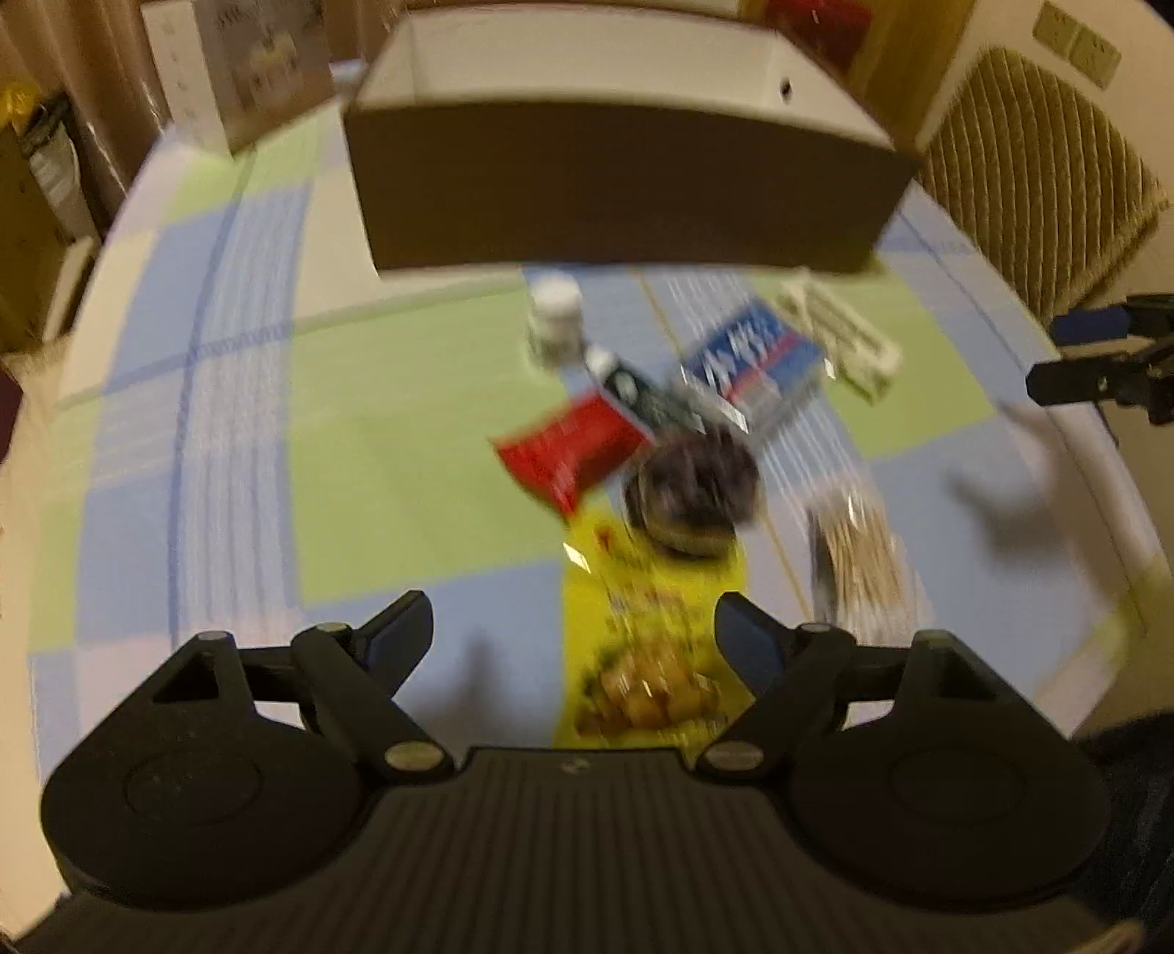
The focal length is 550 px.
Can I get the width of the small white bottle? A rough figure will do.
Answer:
0.03 m.
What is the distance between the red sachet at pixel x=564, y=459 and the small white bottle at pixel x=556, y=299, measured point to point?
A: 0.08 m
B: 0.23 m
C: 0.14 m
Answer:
A
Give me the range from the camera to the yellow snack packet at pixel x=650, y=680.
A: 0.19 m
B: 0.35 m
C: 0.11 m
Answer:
A
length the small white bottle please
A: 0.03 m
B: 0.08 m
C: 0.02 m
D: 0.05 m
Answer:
D
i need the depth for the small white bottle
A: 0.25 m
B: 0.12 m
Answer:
A
